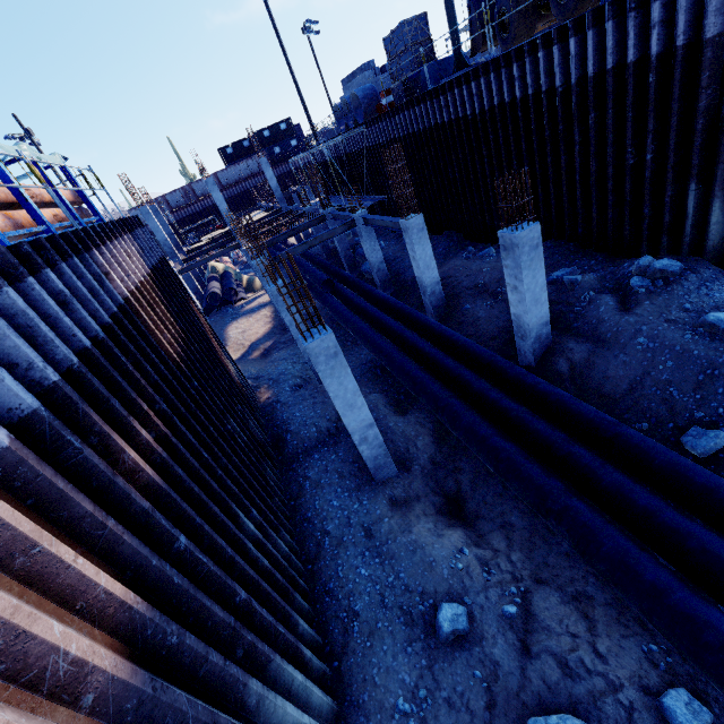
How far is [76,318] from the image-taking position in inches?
176

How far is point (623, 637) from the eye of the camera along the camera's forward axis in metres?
5.18

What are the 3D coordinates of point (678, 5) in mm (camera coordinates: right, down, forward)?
(6179, -6975, 7074)

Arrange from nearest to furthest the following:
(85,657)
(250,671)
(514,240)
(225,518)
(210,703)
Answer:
(85,657) → (210,703) → (250,671) → (225,518) → (514,240)

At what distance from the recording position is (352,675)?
5988mm

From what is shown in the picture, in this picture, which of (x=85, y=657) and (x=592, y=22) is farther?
(x=592, y=22)

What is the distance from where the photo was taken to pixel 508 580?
6.56 meters

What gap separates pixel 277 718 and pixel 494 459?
4922 mm

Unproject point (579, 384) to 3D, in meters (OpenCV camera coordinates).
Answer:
(5.14, 0.52, 8.55)

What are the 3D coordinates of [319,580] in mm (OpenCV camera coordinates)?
(-880, 4540, 7508)

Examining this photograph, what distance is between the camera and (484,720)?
5078 millimetres

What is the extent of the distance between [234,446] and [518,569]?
6.09 meters

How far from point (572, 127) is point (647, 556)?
10878mm

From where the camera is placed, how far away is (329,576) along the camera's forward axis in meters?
7.51

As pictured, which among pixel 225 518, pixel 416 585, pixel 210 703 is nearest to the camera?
pixel 210 703

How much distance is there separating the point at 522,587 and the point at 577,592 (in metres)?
0.86

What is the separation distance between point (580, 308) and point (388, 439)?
6278 millimetres

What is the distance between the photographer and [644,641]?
199 inches

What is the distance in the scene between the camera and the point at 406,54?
16141 mm

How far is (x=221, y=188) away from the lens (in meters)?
54.0

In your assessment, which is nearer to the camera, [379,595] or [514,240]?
[379,595]

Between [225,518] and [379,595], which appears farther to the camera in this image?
[379,595]

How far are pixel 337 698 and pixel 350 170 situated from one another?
27932 mm
